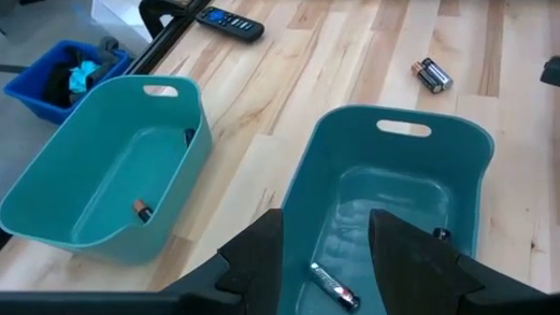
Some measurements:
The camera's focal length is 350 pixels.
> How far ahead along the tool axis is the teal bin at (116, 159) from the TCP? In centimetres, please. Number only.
31.5
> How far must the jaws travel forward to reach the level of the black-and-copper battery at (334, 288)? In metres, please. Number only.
0.143
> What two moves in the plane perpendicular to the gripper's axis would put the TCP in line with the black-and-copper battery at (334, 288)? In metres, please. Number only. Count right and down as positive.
+0.024, +0.138
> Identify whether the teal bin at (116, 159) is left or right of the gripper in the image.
left
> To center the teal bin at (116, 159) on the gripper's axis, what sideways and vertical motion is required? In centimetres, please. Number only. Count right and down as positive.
-23.3, +8.2
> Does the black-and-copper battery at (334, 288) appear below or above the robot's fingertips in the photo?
below
